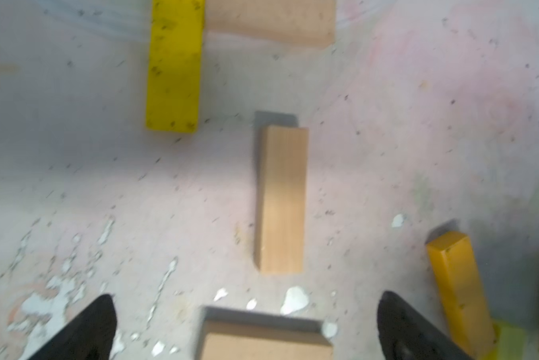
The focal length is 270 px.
To touch the tan block @ (x=269, y=9), the robot must shift its gripper 15 mm right, 83 mm up and 128 mm forward.
In the pointing direction, the distance still to close between the jaws and the yellow block @ (x=174, y=49) is 102 mm.
Lining up the fingers on the yellow block @ (x=174, y=49) means moving them 43 mm left and 64 mm up.
